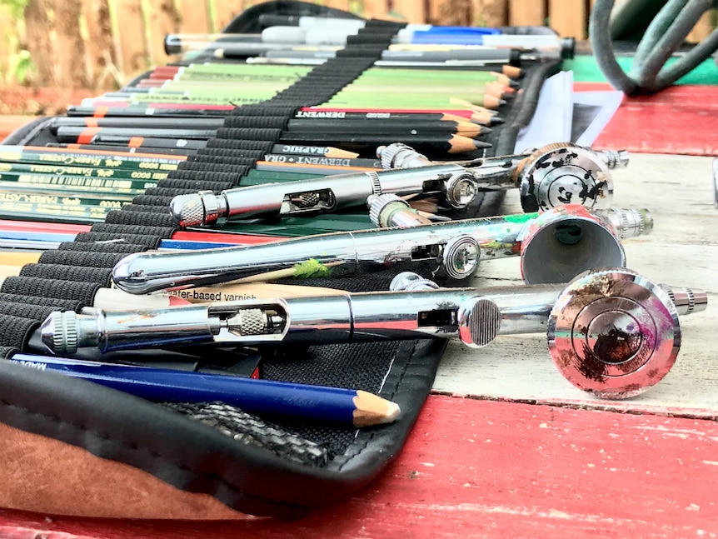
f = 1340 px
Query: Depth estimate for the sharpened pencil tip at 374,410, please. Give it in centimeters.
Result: 29.3 centimeters
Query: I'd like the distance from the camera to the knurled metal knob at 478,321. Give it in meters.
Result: 0.312 meters
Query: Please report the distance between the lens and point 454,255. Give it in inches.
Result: 13.5 inches
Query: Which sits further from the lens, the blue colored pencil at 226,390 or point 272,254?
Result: point 272,254
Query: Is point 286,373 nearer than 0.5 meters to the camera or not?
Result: yes
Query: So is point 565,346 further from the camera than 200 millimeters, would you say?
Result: yes
